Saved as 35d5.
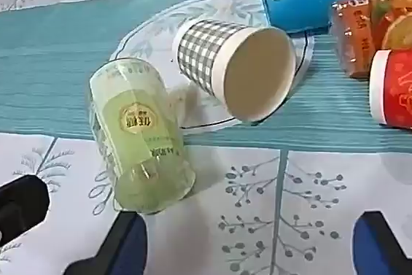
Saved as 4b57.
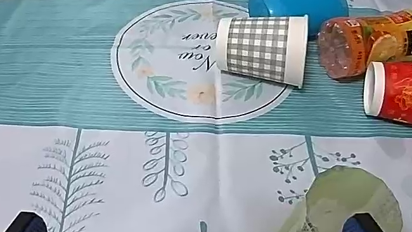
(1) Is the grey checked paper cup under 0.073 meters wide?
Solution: Yes
